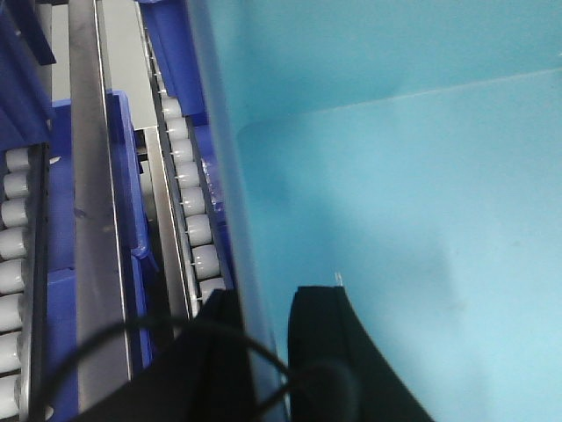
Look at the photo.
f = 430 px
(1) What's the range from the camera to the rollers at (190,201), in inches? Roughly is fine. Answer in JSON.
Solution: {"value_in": 18}
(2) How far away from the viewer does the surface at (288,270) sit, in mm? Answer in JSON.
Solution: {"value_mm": 218}
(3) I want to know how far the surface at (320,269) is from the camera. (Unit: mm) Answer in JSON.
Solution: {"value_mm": 216}
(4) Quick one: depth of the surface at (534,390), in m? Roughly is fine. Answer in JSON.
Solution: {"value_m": 0.19}
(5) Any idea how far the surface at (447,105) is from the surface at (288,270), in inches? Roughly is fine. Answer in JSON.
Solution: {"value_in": 5}
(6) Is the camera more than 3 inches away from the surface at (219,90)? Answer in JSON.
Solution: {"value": true}
